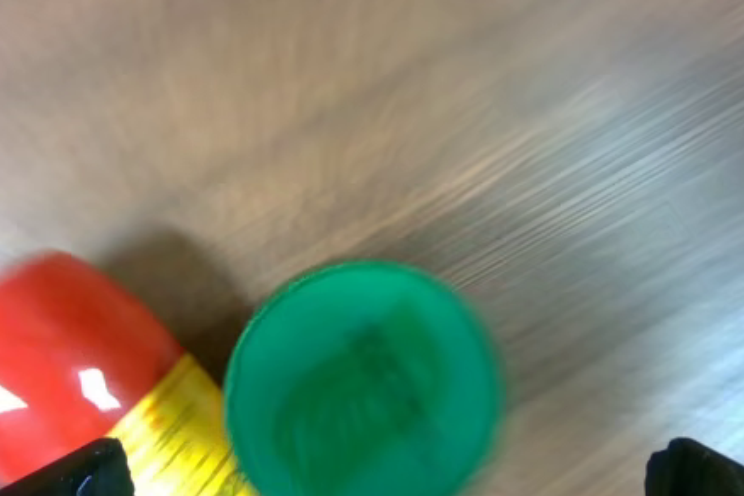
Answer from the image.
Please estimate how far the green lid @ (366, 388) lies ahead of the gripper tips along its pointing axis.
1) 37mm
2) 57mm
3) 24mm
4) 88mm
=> 1)
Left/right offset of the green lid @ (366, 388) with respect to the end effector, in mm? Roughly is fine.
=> left: 7mm
